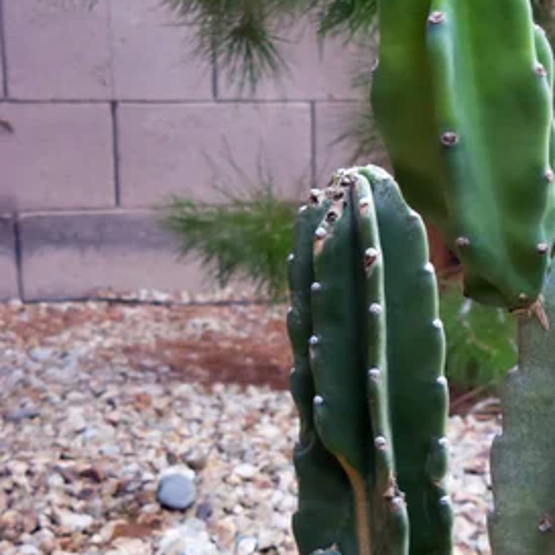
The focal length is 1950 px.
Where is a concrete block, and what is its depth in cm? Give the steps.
Pixel: (212, 149)
Edge pixels: (120, 155), (310, 143)
Apparent size = √((310 − 120)² + (155 − 143)²) = 190 px
True size ≈ 39.0 cm
Depth = focal length × true size ÷ apparent size = 1950 × 39.0 ÷ 190 = 400.3 cm
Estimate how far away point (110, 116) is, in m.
3.946
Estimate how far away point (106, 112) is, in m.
3.945
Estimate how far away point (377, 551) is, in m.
2.076
